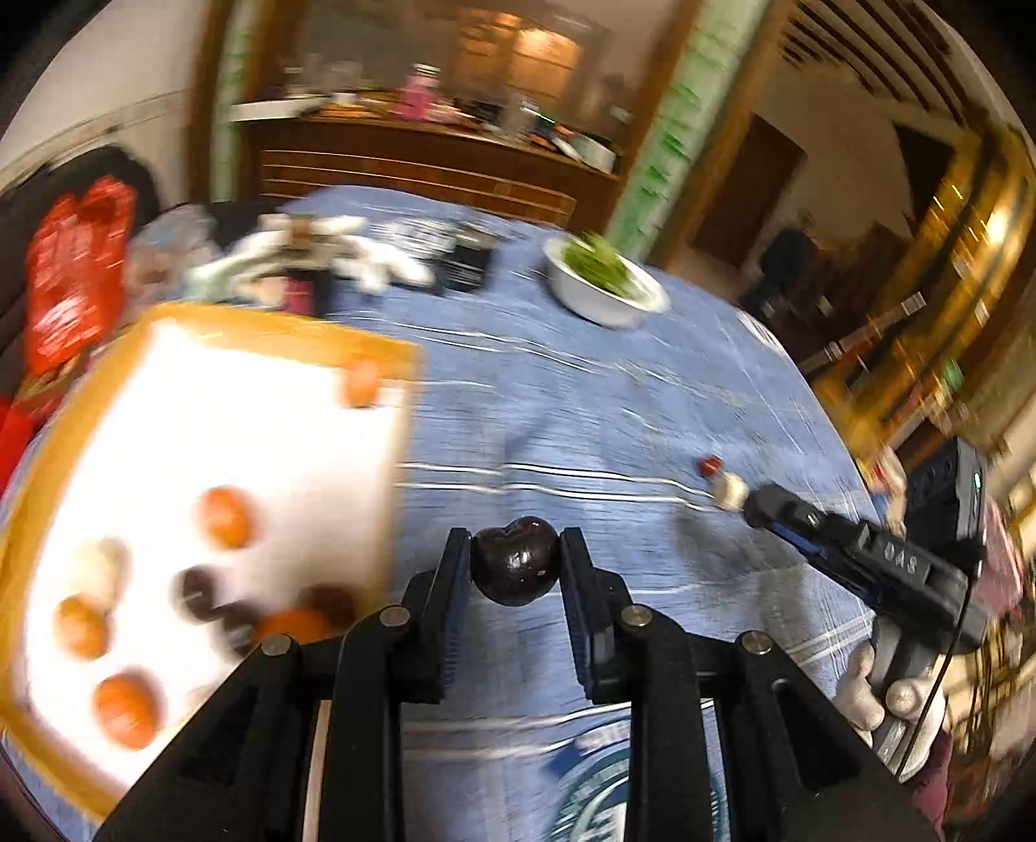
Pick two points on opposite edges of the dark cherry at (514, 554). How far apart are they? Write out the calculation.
True span ~ 2.5 cm
Edges: (505, 525), (529, 603)
Span in pixels = sqrt((529 - 505)**2 + (603 - 525)**2) = 82 px
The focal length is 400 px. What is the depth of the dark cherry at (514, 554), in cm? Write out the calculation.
Depth = focal length * true span / span in pixels = 400 * 2.5 / 82 = 12.2 cm
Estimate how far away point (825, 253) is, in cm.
228.7
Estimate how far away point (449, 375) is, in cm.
29.9
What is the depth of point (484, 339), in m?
0.34
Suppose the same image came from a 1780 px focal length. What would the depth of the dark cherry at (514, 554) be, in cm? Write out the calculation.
Depth = focal length * true span / span in pixels = 1780 * 2.5 / 82 = 54.3 cm
